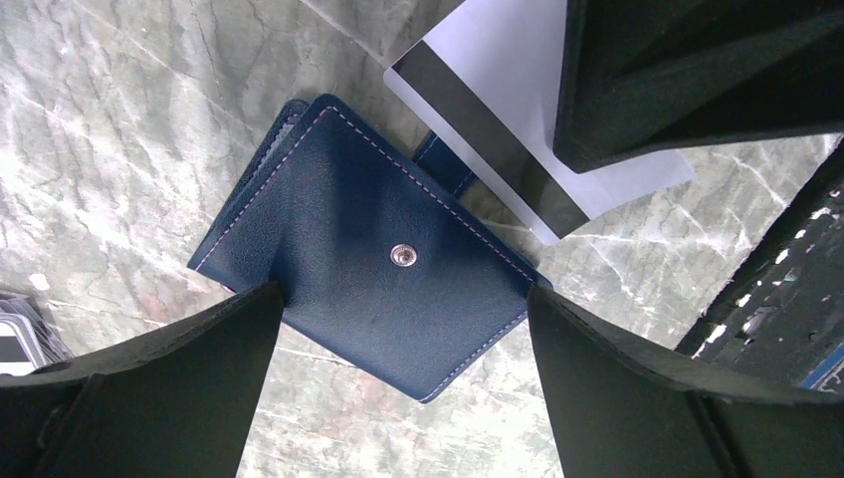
Query: How much distance separates the camera from the thin white credit card at [476, 77]?
(A) 67 millimetres
(B) 218 millimetres
(C) 392 millimetres
(D) 121 millimetres
Result: (D) 121 millimetres
Query: Q: how far are the fingertips from the navy card holder at [341, 224]?
(A) 95 millimetres
(B) 66 millimetres
(C) 46 millimetres
(D) 32 millimetres
Result: (D) 32 millimetres
Query: I'm aiming for the thin white credit card at [476, 77]: left or right from here?
(A) left
(B) right
Result: (B) right
